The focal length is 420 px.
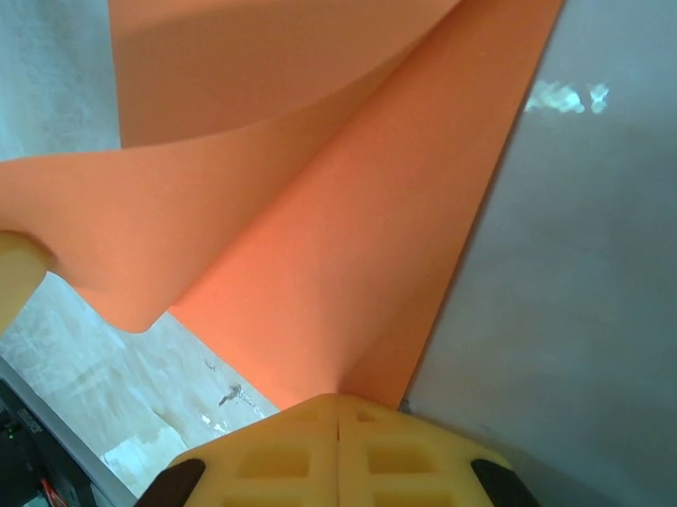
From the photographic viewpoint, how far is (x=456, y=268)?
0.065 metres

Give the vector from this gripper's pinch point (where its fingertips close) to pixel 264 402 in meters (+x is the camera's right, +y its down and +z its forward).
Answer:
(-0.021, 0.004, 0.018)

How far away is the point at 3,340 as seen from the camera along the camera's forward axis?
0.323m

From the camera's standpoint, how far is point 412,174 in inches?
2.53

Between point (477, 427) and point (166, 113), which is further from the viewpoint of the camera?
point (166, 113)

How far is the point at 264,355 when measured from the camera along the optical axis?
10.3cm

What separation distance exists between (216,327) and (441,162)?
0.261 ft

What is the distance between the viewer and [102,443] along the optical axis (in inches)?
9.22

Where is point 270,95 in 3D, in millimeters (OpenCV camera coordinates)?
(-13, -30, 77)

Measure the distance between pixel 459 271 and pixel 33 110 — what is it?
16.4cm

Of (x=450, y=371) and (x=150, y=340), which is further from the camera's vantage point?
(x=150, y=340)

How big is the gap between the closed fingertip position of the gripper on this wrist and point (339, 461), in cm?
3.0

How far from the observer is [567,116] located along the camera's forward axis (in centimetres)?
4.9

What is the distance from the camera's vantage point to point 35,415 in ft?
1.057

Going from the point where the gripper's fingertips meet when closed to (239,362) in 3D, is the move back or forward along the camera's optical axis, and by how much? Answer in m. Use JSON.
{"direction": "forward", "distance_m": 0.019}

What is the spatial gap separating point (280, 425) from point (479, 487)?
3.5 centimetres

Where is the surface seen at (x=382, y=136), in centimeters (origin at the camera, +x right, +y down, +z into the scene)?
(0.7, -1.9, 6.5)

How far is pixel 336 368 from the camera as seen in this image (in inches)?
3.48

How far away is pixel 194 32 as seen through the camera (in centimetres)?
8.5

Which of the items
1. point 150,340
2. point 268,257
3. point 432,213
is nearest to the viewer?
point 432,213

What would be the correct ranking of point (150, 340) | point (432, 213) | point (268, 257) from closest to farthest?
point (432, 213), point (268, 257), point (150, 340)

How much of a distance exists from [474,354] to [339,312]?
2.7cm

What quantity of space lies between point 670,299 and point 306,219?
57 mm

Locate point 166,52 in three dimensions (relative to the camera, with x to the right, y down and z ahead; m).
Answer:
(-0.038, -0.046, 0.092)

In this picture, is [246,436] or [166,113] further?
[166,113]

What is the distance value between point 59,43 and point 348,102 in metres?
0.107

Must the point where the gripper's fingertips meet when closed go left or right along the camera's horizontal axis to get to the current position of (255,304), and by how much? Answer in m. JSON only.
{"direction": "left", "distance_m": 0.021}
